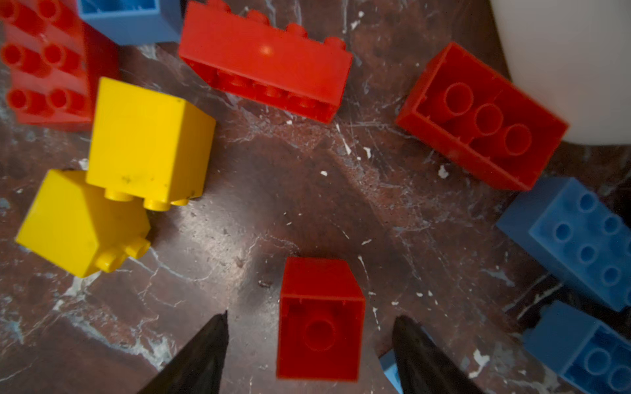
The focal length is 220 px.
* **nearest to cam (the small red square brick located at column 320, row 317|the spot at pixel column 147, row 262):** the small red square brick located at column 320, row 317
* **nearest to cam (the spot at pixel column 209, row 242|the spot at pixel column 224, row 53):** the spot at pixel column 224, row 53
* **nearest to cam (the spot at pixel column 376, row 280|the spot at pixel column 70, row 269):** the spot at pixel column 70, row 269
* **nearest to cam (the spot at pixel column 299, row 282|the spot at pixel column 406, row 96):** the spot at pixel column 299, row 282
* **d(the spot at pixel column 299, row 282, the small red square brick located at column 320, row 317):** 1.5 cm
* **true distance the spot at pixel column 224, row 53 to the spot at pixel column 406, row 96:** 8.9 cm
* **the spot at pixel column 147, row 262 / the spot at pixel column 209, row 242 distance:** 3.6 cm
